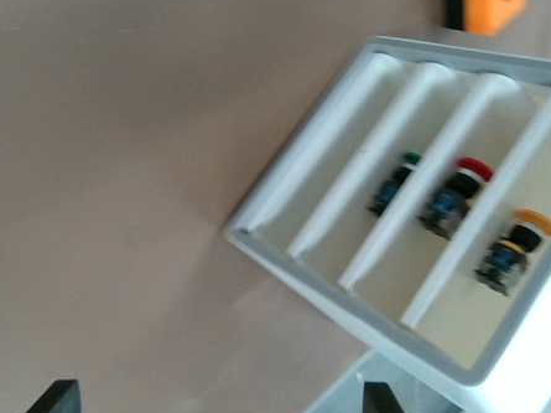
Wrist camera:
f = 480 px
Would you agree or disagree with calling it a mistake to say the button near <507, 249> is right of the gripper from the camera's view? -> Disagree.
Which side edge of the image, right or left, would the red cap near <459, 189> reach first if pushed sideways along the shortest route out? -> Right.
